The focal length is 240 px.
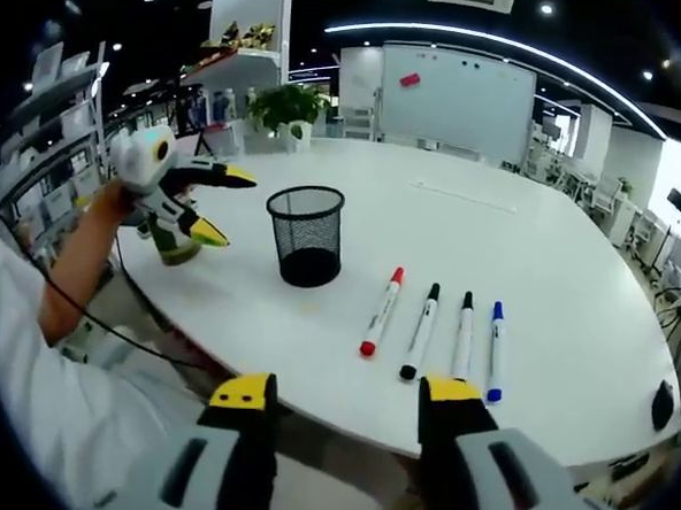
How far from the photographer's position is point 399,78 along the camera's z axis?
1.096 meters

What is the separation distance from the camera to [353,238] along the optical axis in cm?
38.3

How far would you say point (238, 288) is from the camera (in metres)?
0.286

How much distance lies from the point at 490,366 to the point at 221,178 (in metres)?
0.392

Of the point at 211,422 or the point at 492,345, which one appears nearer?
the point at 211,422

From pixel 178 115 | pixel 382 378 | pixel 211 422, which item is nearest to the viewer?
pixel 211 422

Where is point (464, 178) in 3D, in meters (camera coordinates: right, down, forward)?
(0.409, -0.259, 0.707)

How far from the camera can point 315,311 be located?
0.259 meters

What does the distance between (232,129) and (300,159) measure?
1.402 feet

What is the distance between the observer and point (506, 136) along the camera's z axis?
3.264ft

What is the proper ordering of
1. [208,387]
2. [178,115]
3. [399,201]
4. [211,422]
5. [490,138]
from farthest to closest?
1. [490,138]
2. [178,115]
3. [399,201]
4. [208,387]
5. [211,422]

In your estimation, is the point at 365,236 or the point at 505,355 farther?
the point at 365,236

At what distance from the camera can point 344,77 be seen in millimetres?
4125

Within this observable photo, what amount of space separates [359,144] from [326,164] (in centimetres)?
45.5

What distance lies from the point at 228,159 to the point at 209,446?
1.109m

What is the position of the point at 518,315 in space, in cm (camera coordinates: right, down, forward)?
(22.4, 7.5, 24.0)

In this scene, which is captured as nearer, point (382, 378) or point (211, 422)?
point (211, 422)

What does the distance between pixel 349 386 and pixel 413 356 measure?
0.063 m

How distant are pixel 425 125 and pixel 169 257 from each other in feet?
4.558

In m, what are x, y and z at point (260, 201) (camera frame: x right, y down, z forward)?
(-0.179, -0.120, 0.513)

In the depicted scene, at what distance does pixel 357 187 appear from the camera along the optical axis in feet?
1.888

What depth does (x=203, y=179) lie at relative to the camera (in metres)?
0.283

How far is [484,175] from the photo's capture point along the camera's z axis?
0.790m
